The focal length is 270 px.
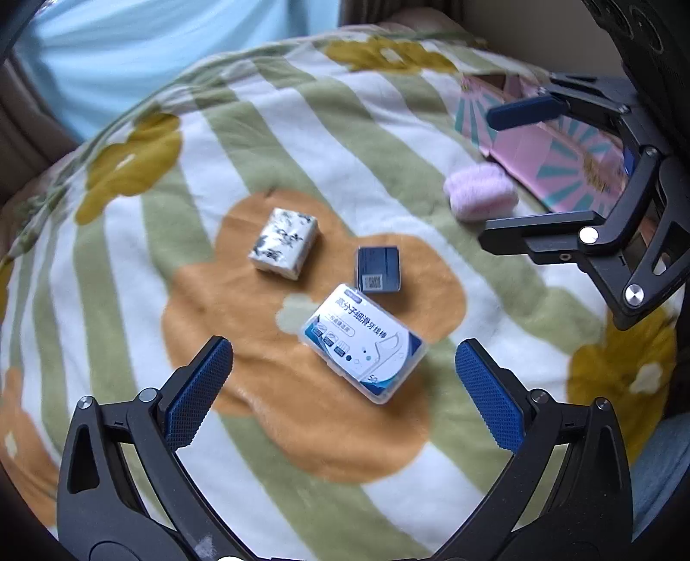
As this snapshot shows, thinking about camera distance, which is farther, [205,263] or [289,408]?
[205,263]

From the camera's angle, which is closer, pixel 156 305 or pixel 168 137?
pixel 156 305

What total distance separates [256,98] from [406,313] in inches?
14.85

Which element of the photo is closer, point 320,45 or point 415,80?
point 415,80

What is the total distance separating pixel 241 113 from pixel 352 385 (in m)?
0.39

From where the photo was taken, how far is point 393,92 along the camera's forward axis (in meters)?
0.36

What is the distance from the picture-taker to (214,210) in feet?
0.90

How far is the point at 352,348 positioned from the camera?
18.4 centimetres

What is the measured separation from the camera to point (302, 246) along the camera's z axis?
0.24m

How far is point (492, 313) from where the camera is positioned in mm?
218

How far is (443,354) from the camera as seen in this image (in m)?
0.20

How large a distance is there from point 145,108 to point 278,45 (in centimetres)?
34.6

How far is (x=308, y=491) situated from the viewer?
0.15m

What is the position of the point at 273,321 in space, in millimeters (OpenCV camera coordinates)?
(-63, 50, 224)

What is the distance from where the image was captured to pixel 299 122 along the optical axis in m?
0.34

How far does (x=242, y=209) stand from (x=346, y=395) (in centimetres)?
21.9

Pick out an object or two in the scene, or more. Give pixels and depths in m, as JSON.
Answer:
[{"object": "pink fluffy roll", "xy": [480, 196], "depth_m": 0.243}, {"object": "pink-lined cardboard box", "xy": [556, 168], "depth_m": 0.230}, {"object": "dark blue cube box", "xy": [377, 269], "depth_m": 0.215}, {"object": "white patterned pack", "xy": [285, 243], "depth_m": 0.241}]

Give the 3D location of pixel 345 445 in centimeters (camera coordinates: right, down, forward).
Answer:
(0.0, 13.5, 16.6)
